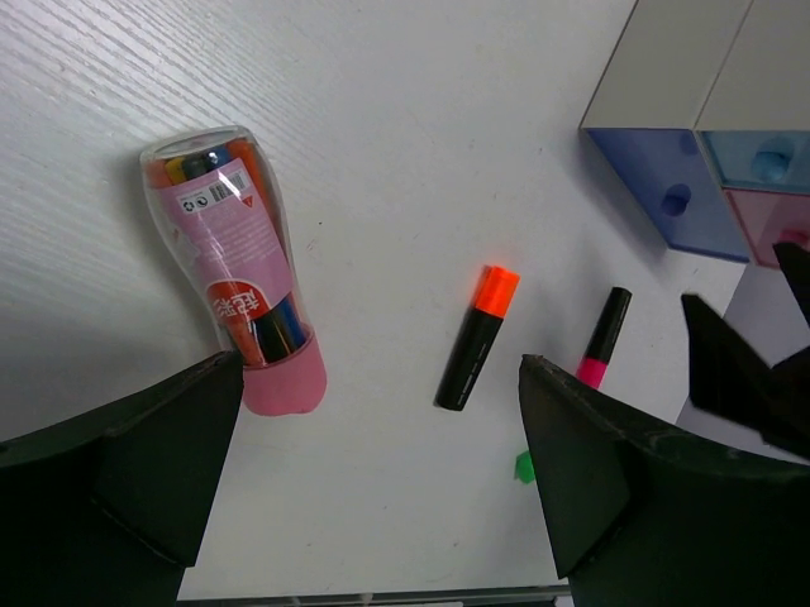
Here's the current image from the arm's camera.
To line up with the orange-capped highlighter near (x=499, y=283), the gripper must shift right.
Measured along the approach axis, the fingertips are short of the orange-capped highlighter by 14.6 cm.
